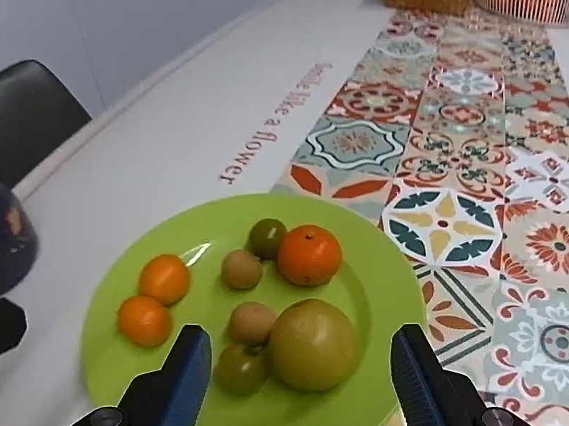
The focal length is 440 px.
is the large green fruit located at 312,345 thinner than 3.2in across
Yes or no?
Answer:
yes
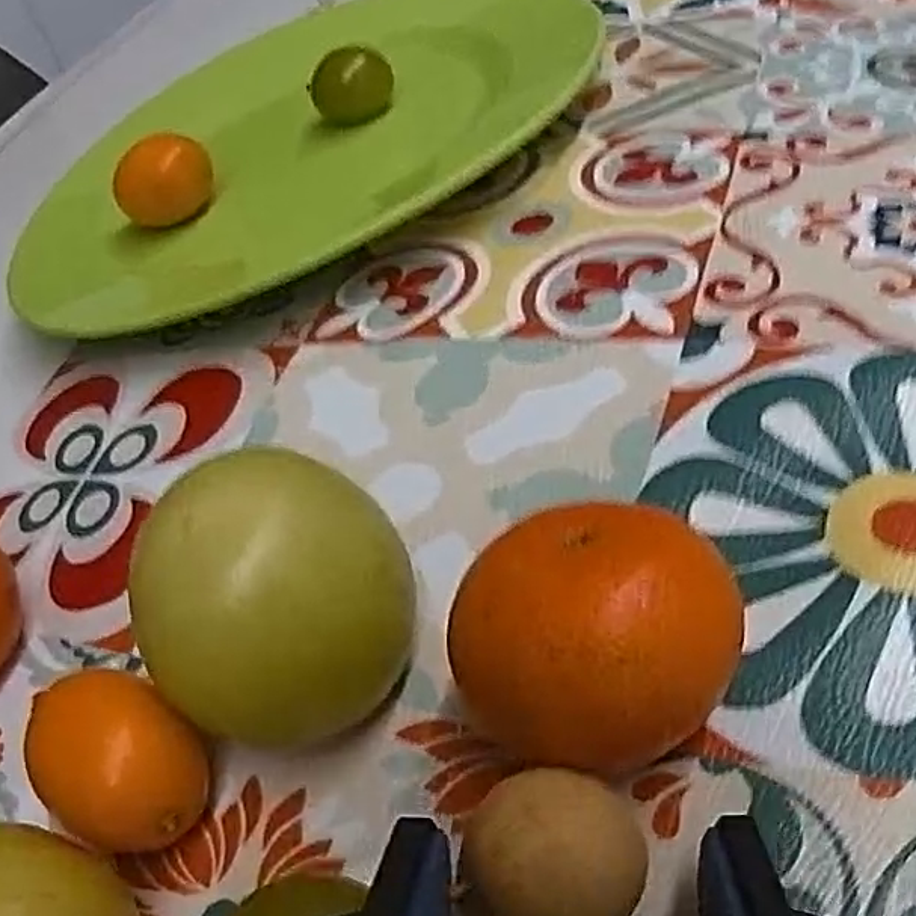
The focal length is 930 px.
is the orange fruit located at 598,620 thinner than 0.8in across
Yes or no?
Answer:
no
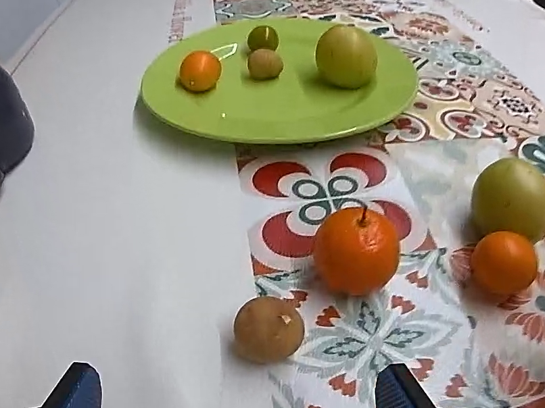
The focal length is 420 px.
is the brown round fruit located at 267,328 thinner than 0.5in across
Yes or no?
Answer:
no
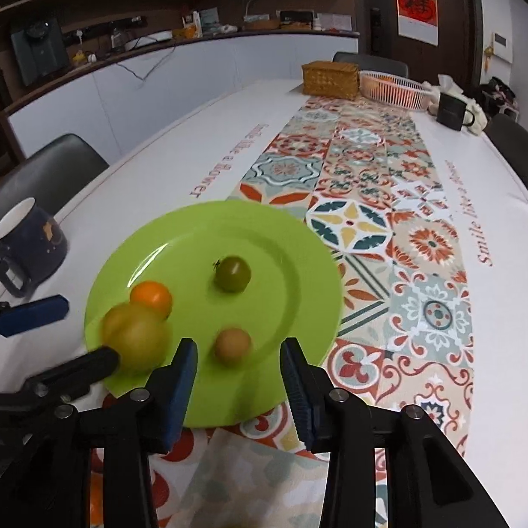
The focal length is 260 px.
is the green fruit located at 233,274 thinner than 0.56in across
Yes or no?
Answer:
no
